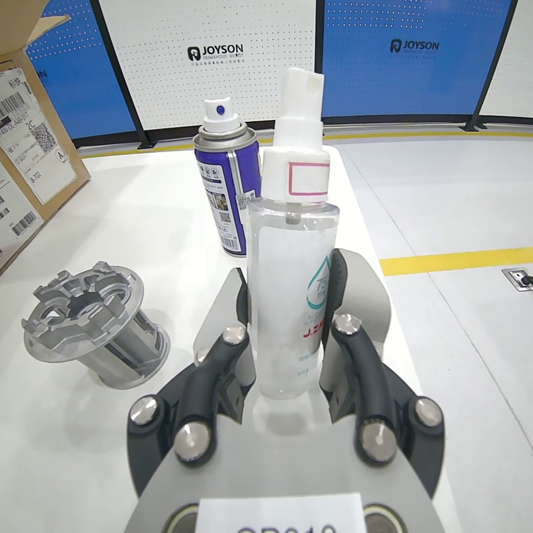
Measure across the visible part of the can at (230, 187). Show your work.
True size ~ 11.6 cm
Opposite edges: (220, 98), (239, 256)
Size in the image = sqrt((239 - 220)**2 + (256 - 98)**2) = 159 px
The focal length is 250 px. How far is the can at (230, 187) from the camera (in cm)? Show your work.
Distance = focal length * true size / size in the image = 250 * 11.6 / 159 = 18.2 cm
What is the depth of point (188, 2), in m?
1.563
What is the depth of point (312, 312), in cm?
10.1
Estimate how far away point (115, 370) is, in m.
0.133
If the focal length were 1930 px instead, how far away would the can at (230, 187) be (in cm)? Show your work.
Distance = focal length * true size / size in the image = 1930 * 11.6 / 159 = 140.8 cm
